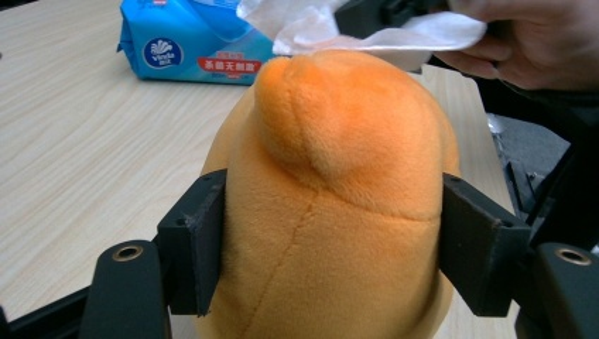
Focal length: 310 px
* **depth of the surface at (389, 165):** 0.070 m
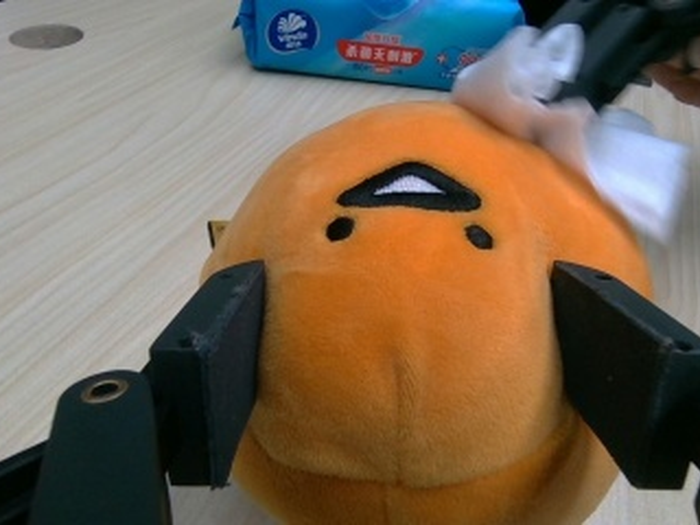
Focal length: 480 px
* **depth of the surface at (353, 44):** 0.328 m
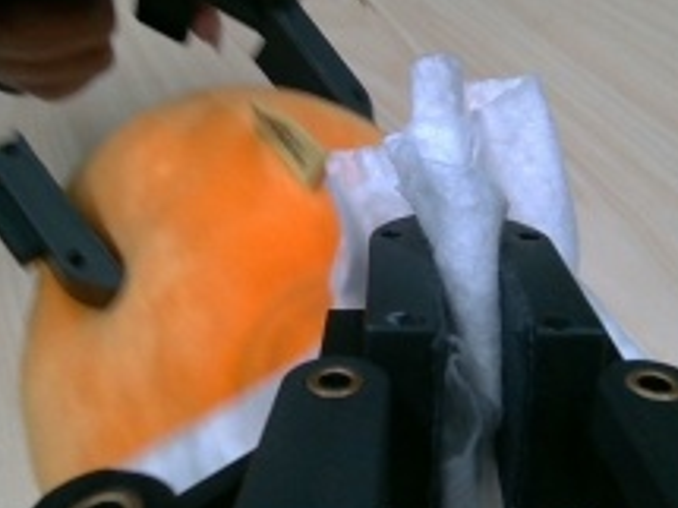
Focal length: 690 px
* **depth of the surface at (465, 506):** 0.084 m
